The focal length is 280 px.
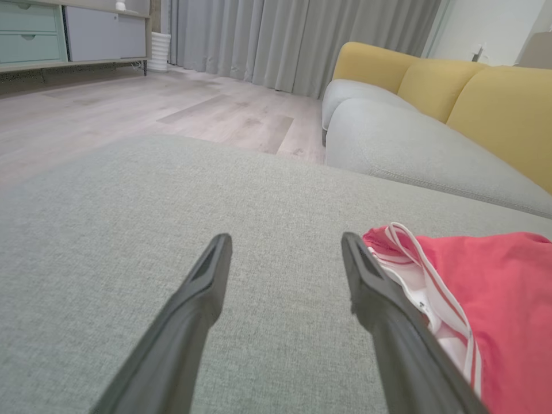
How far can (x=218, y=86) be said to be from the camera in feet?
9.611

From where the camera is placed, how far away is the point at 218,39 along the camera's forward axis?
3.388 m

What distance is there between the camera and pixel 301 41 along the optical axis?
10.807 feet

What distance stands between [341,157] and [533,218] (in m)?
0.569

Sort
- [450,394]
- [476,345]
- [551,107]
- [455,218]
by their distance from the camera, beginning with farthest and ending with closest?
[551,107], [455,218], [476,345], [450,394]

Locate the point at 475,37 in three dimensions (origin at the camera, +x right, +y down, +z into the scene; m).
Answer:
(1.484, -1.264, 2.038)

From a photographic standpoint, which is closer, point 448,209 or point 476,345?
point 476,345

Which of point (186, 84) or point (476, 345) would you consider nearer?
point (476, 345)

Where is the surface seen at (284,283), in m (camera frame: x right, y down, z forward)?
(0.007, 0.059, 0.214)

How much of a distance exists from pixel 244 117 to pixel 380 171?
1.588m

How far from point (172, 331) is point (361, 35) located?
3816 millimetres

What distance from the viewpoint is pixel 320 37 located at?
324.8cm

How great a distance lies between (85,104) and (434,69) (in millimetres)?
2207

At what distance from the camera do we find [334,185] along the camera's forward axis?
15.12 inches

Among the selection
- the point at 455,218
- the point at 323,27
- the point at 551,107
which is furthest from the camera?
the point at 323,27

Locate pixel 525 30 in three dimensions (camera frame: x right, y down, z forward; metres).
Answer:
(1.389, -0.990, 1.490)

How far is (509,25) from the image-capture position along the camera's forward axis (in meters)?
1.657

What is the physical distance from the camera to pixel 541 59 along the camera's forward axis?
4.362ft

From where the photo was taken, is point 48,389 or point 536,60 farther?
point 536,60

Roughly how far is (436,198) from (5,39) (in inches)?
81.08

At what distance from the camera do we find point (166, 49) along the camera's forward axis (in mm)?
2878

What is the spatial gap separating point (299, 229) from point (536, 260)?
20.2cm

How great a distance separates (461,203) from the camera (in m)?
0.413
